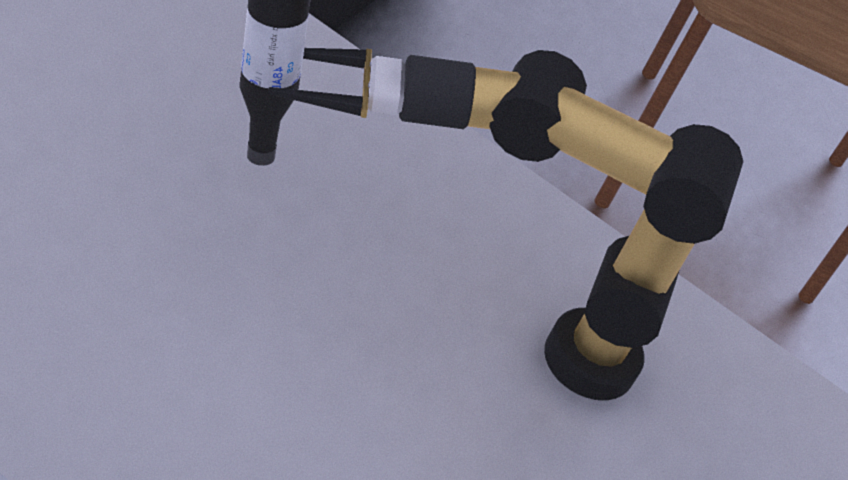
<question>What depth does the camera see the bottle seen at (x=271, y=68) at in metres? Digits only.</question>
<answer>1.75</answer>
<question>Looking at this photo, what's the depth of the surface at (x=394, y=236) in metres? Digits only.</question>
<answer>1.95</answer>
<question>In three-dimensional space, how far apart are the surface at (x=569, y=316) and the bottle seen at (x=271, y=68) in metres? Digits only.</question>
<answer>0.42</answer>
<question>What depth does the camera see the surface at (x=827, y=457) at in metres? Digits only.</question>
<answer>1.93</answer>
<question>Determine whether the surface at (x=544, y=103) is positioned at a distance of less than 3.4 m from the camera.</question>
<answer>yes</answer>
<question>What is the distance between the camera and the surface at (x=397, y=170) in metres? Digits only.</question>
<answer>2.02</answer>
<question>What's the camera depth reading for the surface at (x=585, y=357) in metres? Digits only.</question>
<answer>1.87</answer>
